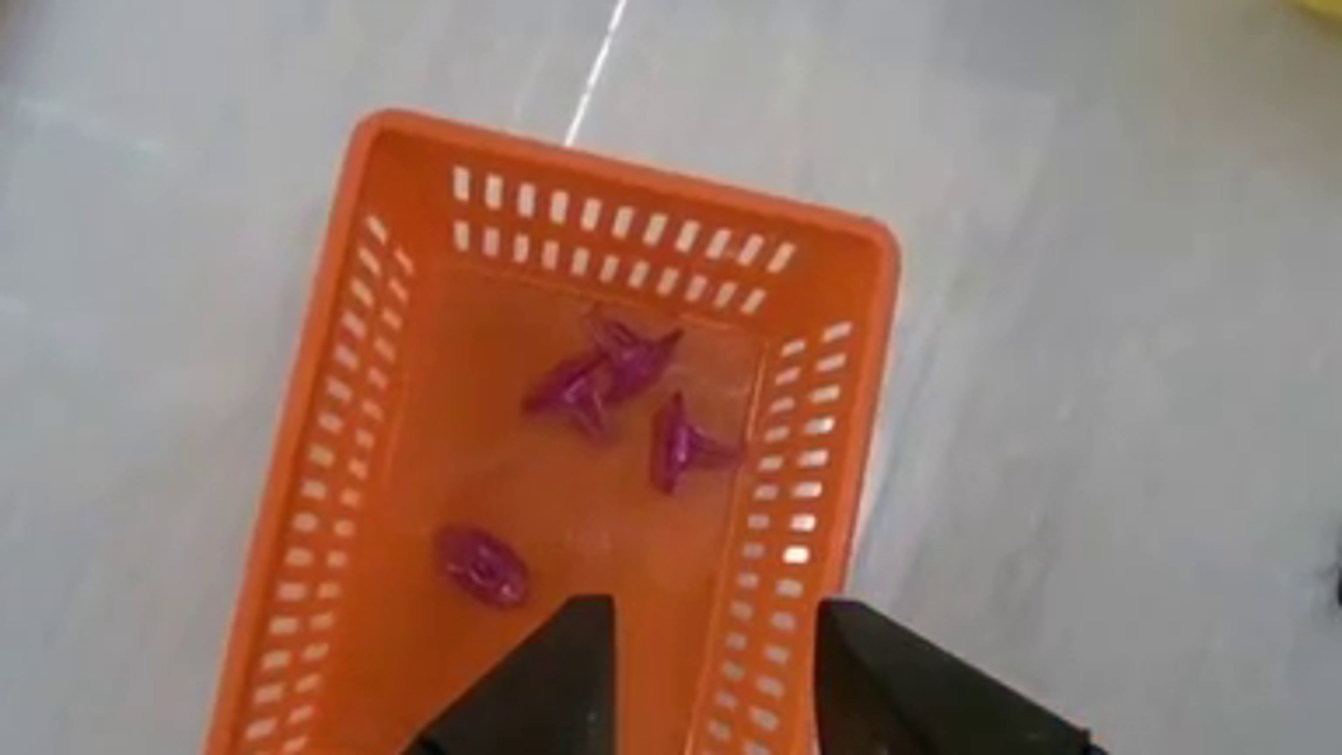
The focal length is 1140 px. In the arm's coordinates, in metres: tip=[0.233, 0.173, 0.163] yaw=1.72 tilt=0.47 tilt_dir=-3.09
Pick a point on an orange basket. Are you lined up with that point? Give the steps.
Orange basket: at (574, 512)
Where the gripper would land: (628, 614)
Offset right in the picture ~ -0.014 m
Offset up in the picture ~ 0.024 m
Picture right, in the arm's axes = (cos(yaw), sin(yaw)) = (cos(1.72), sin(1.72)) = (-0.149, 0.989)
Picture up, in the arm's axes = (-sin(yaw), cos(yaw)) = (-0.989, -0.149)
Move = offset right * picture right + offset up * picture up = -0.014 * (-0.149, 0.989) + 0.024 * (-0.989, -0.149) = (-0.022, -0.017) m
Goal = tip + move = (0.233, 0.173) + (-0.022, -0.017) = (0.211, 0.156) m
Distance to move = sqrt((-0.022)**2 + (-0.017)**2) = 0.028 m
Lined up (within 0.02 m)? 0.028 >= 0.02, so no
